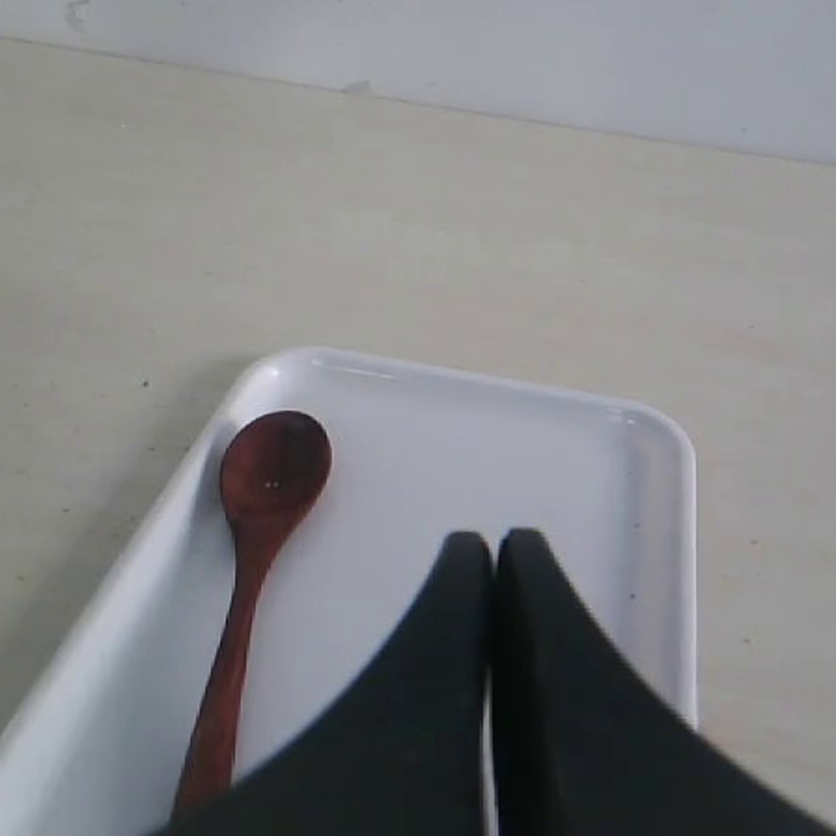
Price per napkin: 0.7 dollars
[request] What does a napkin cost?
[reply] A napkin costs 0.7 dollars.
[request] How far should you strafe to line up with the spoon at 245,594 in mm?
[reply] Left: 89 mm
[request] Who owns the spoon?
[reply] I can't tell who owns the spoon from the photo.
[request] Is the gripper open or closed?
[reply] The gripper is closed, or very nearly so.
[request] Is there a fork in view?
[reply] No, there is no fork in view.
